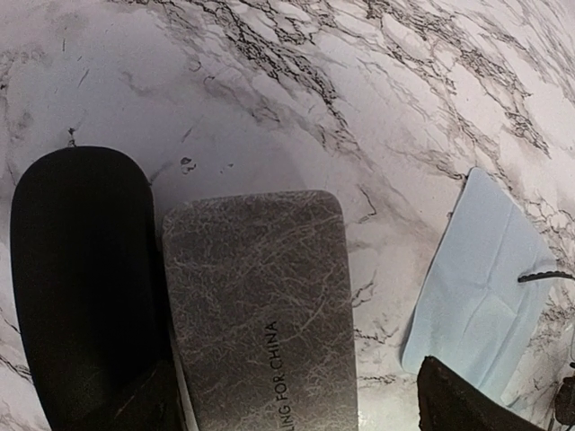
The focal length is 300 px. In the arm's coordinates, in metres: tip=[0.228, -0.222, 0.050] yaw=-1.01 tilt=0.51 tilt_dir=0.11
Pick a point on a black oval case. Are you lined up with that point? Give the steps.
Black oval case: pixel (80, 287)
Spot straight below the gripper: (289, 367)
Offset right in the picture: about -0.075 m
Offset up in the picture: about 0.031 m
Picture right, in the arm's axes = (cos(yaw), sin(yaw)) = (cos(-1.01), sin(-1.01)) = (0.532, -0.847)
Picture up, in the arm's axes = (-sin(yaw), cos(yaw)) = (0.847, 0.532)
Move = offset right * picture right + offset up * picture up = -0.075 * (0.532, -0.847) + 0.031 * (0.847, 0.532) = (-0.014, 0.080) m
Target = tip + move = (0.228, -0.222) + (-0.014, 0.080) = (0.214, -0.142) m
Length of the move = sqrt((-0.014)^2 + 0.080^2) = 0.081 m
Lined up (within 0.02 m)? 0.081 >= 0.02, so no
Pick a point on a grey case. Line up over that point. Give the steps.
Grey case: pixel (260, 306)
Spot straight below the gripper: (289, 367)
Offset right in the picture: about -0.011 m
Offset up in the picture: about 0.024 m
Picture right, in the arm's axes = (cos(yaw), sin(yaw)) = (cos(-1.01), sin(-1.01)) = (0.532, -0.847)
Picture up, in the arm's axes = (-sin(yaw), cos(yaw)) = (0.847, 0.532)
Move = offset right * picture right + offset up * picture up = -0.011 * (0.532, -0.847) + 0.024 * (0.847, 0.532) = (0.014, 0.022) m
Target = tip + move = (0.228, -0.222) + (0.014, 0.022) = (0.242, -0.200) m
Length of the move = sqrt(0.014^2 + 0.022^2) = 0.026 m
Lined up before moving (within 0.02 m)? 0.026 >= 0.02, so no
